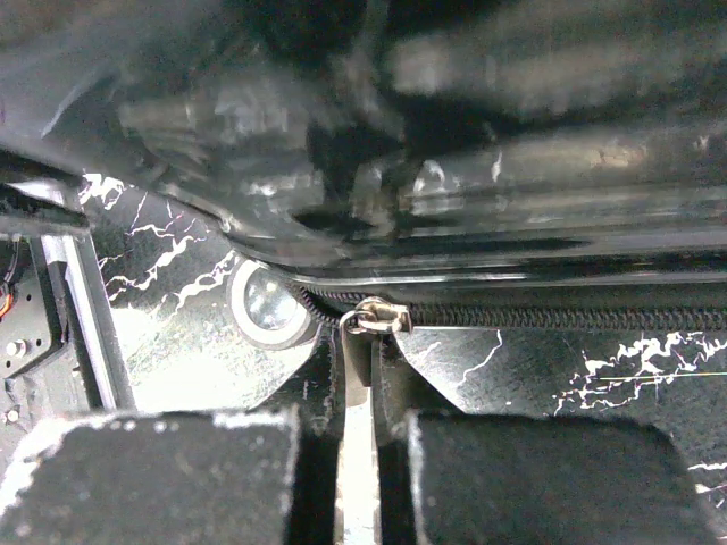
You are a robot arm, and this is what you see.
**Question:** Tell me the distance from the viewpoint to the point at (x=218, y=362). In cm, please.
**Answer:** 29.2cm

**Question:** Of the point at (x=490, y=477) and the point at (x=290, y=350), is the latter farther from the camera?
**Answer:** Yes

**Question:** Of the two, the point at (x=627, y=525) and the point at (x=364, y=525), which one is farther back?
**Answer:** The point at (x=364, y=525)

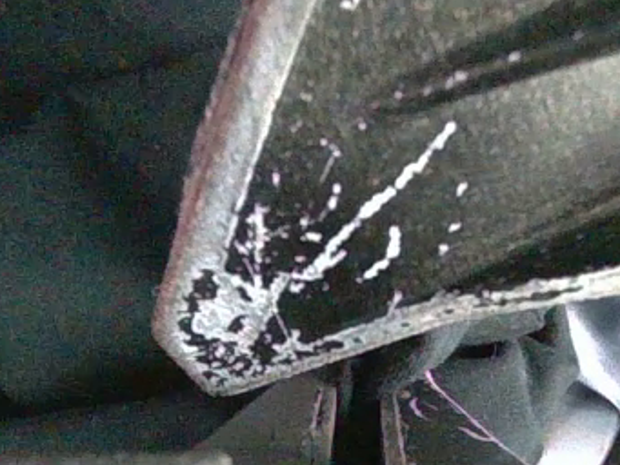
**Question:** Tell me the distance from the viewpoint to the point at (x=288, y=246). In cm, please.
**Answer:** 6.6cm

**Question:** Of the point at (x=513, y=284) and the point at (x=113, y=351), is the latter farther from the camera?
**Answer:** Yes

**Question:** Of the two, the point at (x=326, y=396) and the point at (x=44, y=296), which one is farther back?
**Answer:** The point at (x=44, y=296)

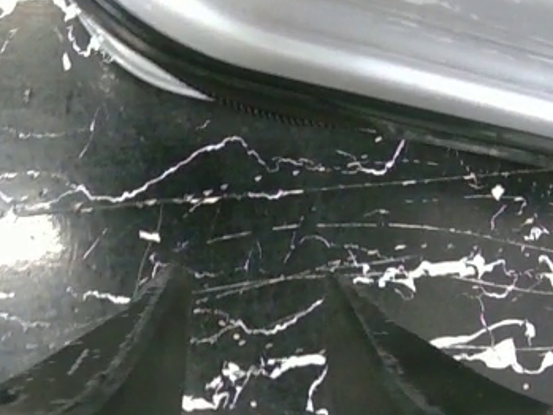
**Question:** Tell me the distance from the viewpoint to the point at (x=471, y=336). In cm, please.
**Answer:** 30.3cm

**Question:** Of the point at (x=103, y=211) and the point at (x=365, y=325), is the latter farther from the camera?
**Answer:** No

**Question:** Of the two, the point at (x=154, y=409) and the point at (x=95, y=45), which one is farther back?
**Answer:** The point at (x=95, y=45)

